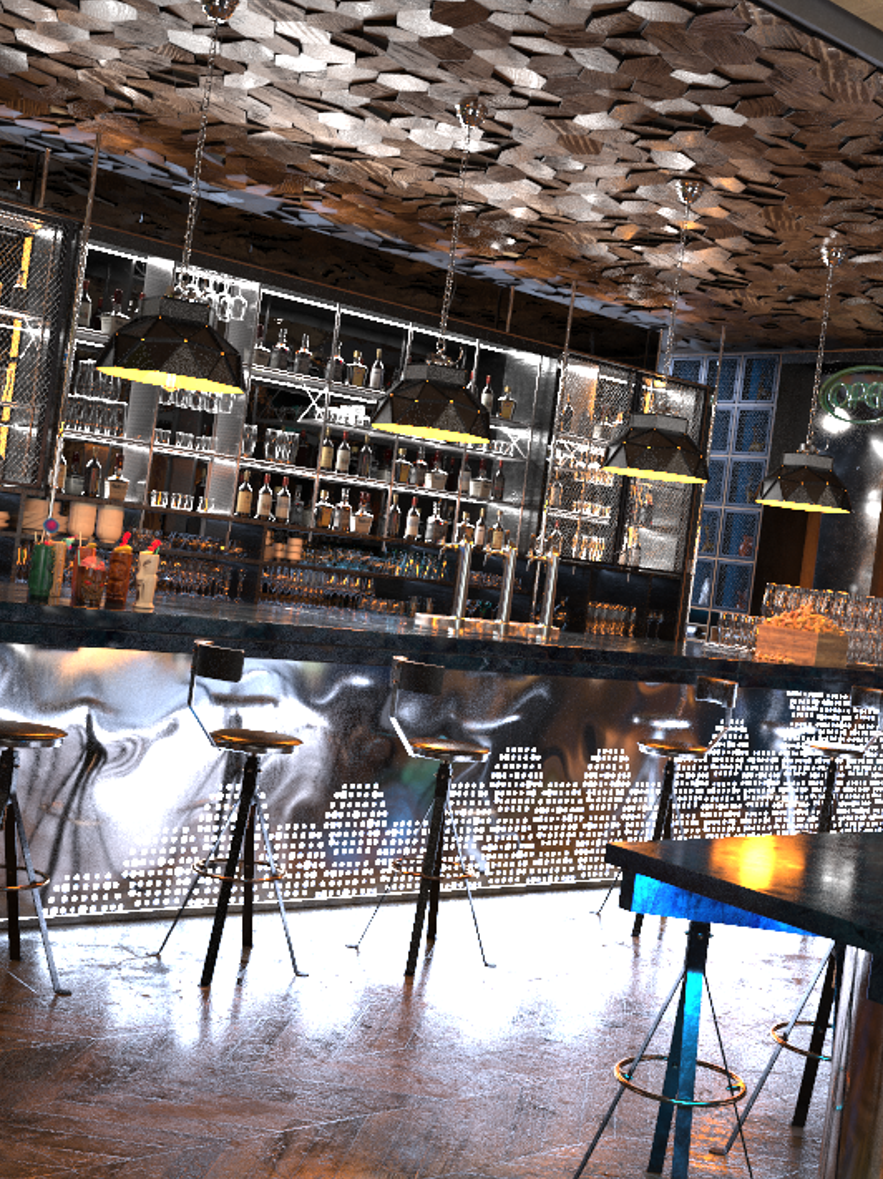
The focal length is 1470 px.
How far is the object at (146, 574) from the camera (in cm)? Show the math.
Endpoints: (153, 539), (144, 610)
True size: about 27.5 cm
Size in the image = sqrt((153 - 144)^2 + (610 - 539)^2) = 72 px
Distance = focal length * true size / size in the image = 1470 * 27.5 / 72 = 561.5 cm
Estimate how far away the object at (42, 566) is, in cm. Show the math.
Endpoints: (46, 532), (40, 599)
True size: about 25.0 cm
Size in the image = sqrt((46 - 40)^2 + (599 - 532)^2) = 67 px
Distance = focal length * true size / size in the image = 1470 * 25.0 / 67 = 548.5 cm
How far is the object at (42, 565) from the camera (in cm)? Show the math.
Endpoints: (46, 538), (38, 599)
True size: about 22.6 cm
Size in the image = sqrt((46 - 38)^2 + (599 - 538)^2) = 62 px
Distance = focal length * true size / size in the image = 1470 * 22.6 / 62 = 535.8 cm
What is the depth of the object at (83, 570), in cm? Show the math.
Endpoints: (84, 540), (87, 594)
True size: about 21.3 cm
Size in the image = sqrt((87 - 84)^2 + (594 - 540)^2) = 54 px
Distance = focal length * true size / size in the image = 1470 * 21.3 / 54 = 579.8 cm
